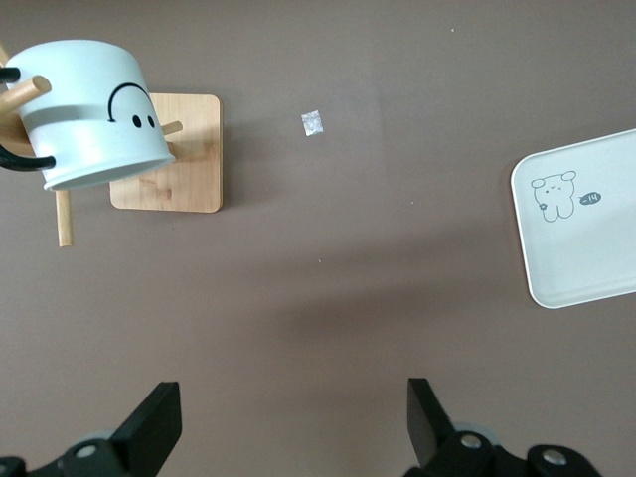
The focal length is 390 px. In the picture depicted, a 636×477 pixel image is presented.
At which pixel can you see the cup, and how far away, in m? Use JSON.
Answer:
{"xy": [94, 115], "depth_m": 0.256}

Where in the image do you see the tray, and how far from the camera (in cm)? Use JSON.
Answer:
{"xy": [585, 224], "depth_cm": 52.3}

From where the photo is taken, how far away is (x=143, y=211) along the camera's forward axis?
55.8 cm

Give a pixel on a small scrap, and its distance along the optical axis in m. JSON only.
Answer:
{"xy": [312, 122], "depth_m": 0.524}

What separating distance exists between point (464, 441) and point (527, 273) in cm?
49.8

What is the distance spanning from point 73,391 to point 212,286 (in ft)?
0.964

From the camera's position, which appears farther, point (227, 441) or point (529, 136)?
point (227, 441)

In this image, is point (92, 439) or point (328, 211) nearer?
point (92, 439)

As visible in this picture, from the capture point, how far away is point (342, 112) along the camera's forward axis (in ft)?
1.706

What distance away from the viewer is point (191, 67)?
1.711 feet

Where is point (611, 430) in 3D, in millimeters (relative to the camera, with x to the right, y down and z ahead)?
(432, 279, 569)

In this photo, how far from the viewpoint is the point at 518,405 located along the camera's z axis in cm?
57.1

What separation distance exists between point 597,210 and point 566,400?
283 millimetres

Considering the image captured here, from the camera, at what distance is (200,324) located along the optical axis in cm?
57.9

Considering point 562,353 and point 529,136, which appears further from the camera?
point 562,353

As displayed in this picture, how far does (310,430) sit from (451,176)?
1.430ft

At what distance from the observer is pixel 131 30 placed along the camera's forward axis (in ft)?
1.702

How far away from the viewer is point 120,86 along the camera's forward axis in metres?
0.268

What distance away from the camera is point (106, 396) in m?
0.607

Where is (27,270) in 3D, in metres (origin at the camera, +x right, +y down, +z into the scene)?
(-0.448, 0.043, 0.582)
